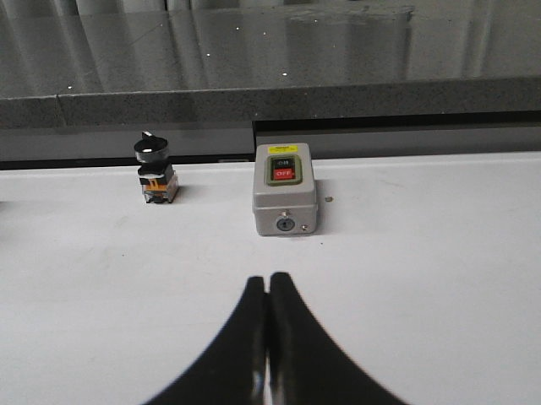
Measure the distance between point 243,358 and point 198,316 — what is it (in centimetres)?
25.7

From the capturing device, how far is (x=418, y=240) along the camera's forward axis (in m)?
0.375

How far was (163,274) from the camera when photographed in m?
0.359

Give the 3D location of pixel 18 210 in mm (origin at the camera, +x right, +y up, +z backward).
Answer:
(-274, -20, -461)

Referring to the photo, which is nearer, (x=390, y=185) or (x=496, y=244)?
(x=496, y=244)

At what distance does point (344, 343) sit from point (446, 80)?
30.9cm

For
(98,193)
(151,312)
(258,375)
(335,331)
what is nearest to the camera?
(258,375)

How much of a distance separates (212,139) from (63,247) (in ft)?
0.686

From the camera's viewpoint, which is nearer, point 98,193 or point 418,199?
point 418,199

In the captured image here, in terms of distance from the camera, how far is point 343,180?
1.551 feet

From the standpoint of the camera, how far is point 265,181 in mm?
382

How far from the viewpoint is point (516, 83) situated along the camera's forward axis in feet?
1.458

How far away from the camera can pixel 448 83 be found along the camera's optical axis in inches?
17.68

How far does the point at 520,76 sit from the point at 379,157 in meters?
0.167

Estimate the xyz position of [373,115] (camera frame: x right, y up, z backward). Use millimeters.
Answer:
(119, 88, -472)

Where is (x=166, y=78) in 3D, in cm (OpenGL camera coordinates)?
(-12.4, 14.0, -51.5)

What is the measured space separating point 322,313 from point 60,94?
387 millimetres

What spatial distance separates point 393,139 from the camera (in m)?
0.506

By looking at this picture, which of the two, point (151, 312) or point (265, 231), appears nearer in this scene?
point (151, 312)

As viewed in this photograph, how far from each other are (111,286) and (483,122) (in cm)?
43.7

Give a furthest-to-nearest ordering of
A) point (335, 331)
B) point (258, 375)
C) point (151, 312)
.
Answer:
point (151, 312), point (335, 331), point (258, 375)

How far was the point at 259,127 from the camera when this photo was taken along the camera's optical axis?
1.674ft

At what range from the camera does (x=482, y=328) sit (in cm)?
29.0
